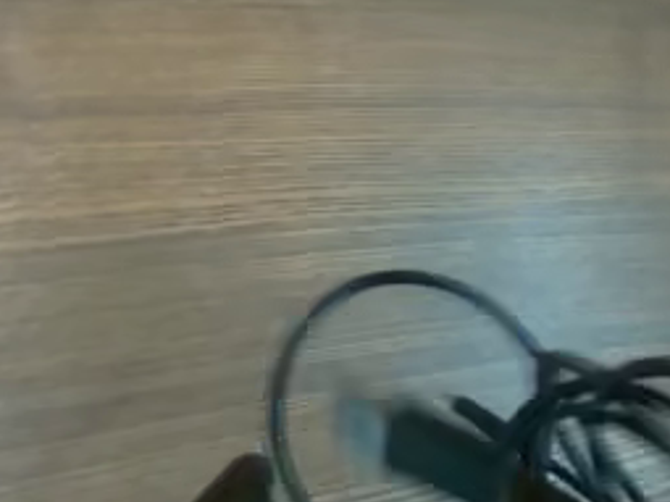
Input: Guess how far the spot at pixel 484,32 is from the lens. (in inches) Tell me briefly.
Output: Measured from the camera, the spot at pixel 484,32 is 17.4 in away.
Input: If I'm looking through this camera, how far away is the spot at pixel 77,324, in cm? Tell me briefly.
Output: Measured from the camera, the spot at pixel 77,324 is 36.0 cm away.
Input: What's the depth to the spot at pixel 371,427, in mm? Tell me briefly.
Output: Relative to the camera, the spot at pixel 371,427 sits at a depth of 411 mm.
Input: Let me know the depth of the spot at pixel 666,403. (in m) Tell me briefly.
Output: The spot at pixel 666,403 sits 0.485 m from the camera.
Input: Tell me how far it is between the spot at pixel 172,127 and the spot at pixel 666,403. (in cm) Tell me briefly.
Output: From the spot at pixel 172,127 to the spot at pixel 666,403 it is 31.7 cm.
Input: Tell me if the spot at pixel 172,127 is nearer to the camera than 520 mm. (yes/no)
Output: yes
